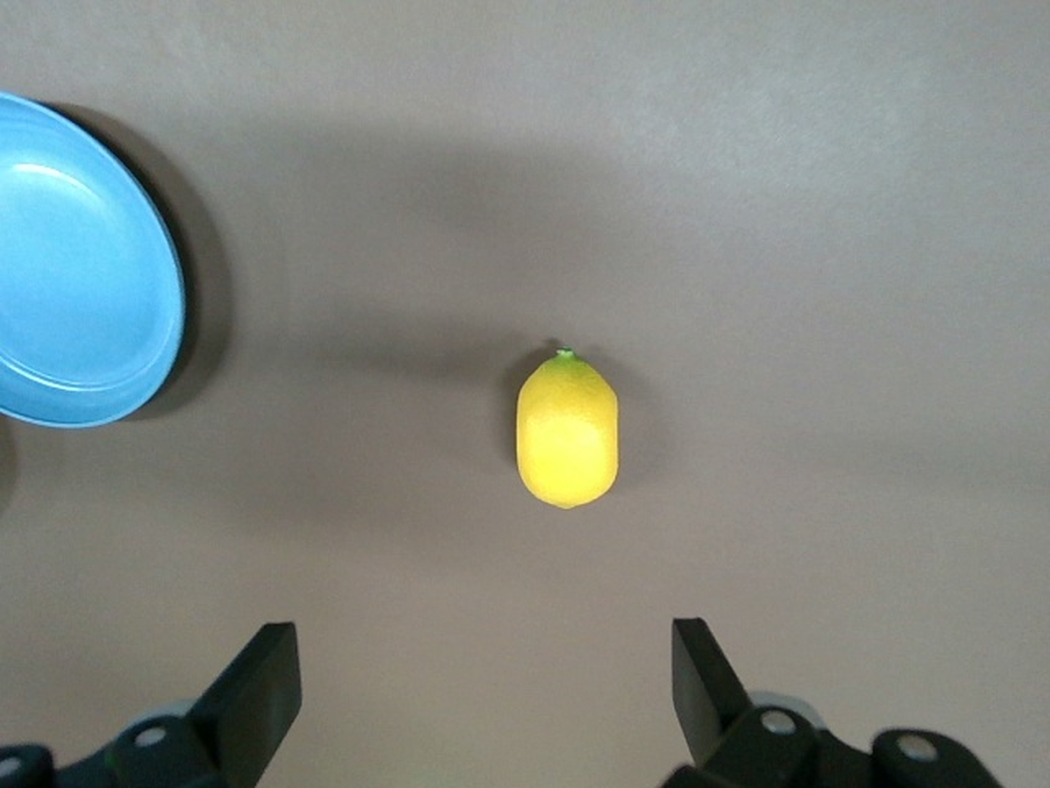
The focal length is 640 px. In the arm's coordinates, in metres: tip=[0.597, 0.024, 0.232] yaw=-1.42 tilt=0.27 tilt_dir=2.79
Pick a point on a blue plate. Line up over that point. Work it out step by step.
Blue plate: at (74, 270)
Where the gripper would land: (551, 388)
Offset right in the picture ≈ -0.294 m
Offset up in the picture ≈ 0.054 m
Picture right, in the arm's axes = (cos(yaw), sin(yaw)) = (cos(-1.42), sin(-1.42)) = (0.150, -0.989)
Picture up, in the arm's axes = (-sin(yaw), cos(yaw)) = (0.989, 0.150)
Move = offset right × picture right + offset up × picture up = -0.294 × (0.150, -0.989) + 0.054 × (0.989, 0.150) = (0.009, 0.299) m
New position = tip + move = (0.597, 0.024) + (0.009, 0.299) = (0.606, 0.323) m
Distance to move = √(0.009² + 0.299²) = 0.299 m
Lined up before moving (within 0.02 m)? 0.299 ≥ 0.02, so no
